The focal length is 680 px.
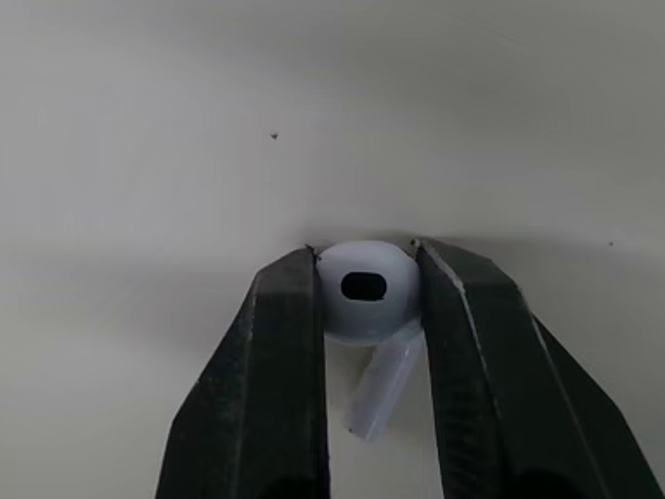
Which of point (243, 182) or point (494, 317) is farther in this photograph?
point (243, 182)

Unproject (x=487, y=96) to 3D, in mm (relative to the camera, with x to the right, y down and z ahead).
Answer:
(23, -22, 99)

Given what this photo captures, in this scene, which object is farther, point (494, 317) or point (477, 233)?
point (477, 233)

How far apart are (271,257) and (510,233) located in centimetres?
3.6

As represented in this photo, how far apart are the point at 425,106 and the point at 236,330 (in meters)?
0.04

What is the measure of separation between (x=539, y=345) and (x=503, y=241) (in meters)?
0.03

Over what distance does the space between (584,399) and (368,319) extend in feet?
0.11

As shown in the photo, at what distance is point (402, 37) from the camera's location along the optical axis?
9.8 centimetres

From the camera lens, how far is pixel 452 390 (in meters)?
0.08

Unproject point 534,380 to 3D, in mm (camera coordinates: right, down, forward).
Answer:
(20, 13, 69)

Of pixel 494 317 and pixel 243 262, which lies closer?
pixel 494 317

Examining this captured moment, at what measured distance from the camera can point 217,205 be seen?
10.3 centimetres

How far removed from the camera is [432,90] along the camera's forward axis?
99 mm

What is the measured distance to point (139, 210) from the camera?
0.10 m

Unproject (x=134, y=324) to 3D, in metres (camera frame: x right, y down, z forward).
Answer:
(-0.031, 0.012, 0.106)

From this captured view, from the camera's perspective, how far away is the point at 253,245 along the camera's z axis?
10.4cm

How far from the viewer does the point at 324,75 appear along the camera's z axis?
0.10 m

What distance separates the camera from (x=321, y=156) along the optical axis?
3.98 inches

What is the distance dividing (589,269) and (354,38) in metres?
0.05

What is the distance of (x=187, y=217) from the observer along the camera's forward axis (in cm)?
10.3
